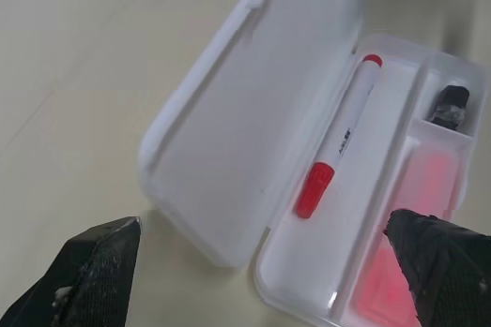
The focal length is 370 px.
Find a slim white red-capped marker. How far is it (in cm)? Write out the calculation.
Location: (338, 136)
Endpoints: (328, 131), (349, 141)
Apparent size = sqrt((349 - 328)**2 + (141 - 131)**2) = 23 px
Real size ~ 1.4 cm
Depth = focal length * real size / apparent size = 370 * 1.4 / 23 = 22.5 cm
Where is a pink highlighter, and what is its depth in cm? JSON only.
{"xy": [420, 181], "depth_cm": 21.6}
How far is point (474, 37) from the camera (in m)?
0.268
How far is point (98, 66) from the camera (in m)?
0.271
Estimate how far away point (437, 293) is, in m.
0.080
